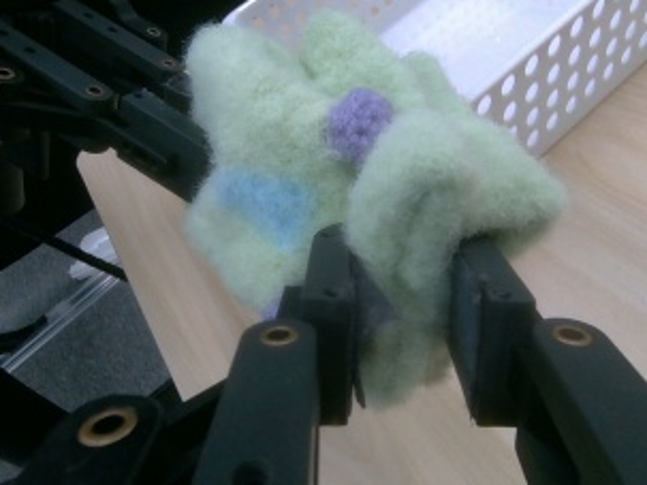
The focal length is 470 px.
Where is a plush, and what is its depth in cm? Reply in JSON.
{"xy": [353, 144], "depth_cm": 9.3}
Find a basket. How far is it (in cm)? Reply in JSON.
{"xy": [566, 26], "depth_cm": 19.8}
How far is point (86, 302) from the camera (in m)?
1.344
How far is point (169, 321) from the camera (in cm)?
29.1
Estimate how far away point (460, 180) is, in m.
0.078
